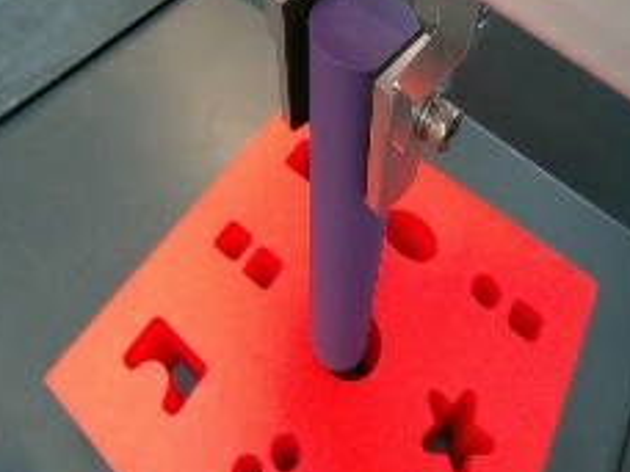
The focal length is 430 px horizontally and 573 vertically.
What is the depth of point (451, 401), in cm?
23.0
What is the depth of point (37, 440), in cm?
26.1
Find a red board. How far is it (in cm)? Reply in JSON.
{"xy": [200, 385], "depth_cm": 22.9}
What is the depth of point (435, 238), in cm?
27.8
